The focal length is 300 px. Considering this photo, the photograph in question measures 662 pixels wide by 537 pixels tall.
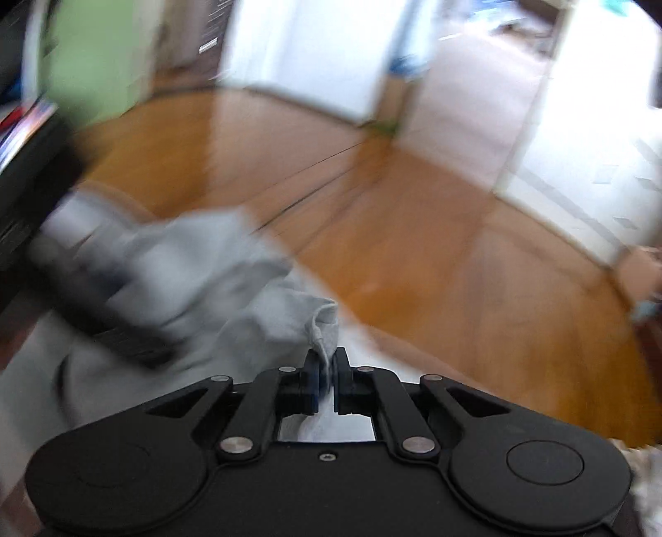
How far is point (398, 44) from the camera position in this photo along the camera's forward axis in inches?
38.85

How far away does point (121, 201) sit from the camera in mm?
409

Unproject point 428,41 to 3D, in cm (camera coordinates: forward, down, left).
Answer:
(91.6, -100.3, -40.9)

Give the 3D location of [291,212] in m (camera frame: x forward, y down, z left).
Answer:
(0.504, -0.126, 0.060)

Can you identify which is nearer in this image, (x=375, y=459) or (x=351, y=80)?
(x=375, y=459)

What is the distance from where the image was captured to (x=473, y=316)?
42.9cm

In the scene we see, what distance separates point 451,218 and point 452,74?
2.219 feet

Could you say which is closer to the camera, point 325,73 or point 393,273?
point 393,273

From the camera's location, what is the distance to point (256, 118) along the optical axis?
0.92m

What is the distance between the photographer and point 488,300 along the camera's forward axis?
1.551 feet

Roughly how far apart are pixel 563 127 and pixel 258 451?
1302mm

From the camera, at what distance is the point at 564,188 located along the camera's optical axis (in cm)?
89.2

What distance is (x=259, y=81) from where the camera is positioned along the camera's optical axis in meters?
1.38

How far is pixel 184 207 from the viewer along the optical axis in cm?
44.0

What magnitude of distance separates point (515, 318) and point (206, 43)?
2.75m

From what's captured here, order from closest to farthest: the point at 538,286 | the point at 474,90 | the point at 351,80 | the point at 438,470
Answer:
the point at 438,470 → the point at 538,286 → the point at 474,90 → the point at 351,80

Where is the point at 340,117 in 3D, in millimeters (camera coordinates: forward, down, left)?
(1219, -752, -58)

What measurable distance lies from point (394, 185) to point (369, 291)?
0.43m

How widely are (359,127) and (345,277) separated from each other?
99.6 centimetres

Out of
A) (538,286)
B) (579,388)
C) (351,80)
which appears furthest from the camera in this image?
(351,80)

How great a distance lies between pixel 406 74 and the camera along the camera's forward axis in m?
1.03

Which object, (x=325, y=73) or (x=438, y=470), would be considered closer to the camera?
(x=438, y=470)

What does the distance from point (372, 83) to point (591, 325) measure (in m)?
1.16
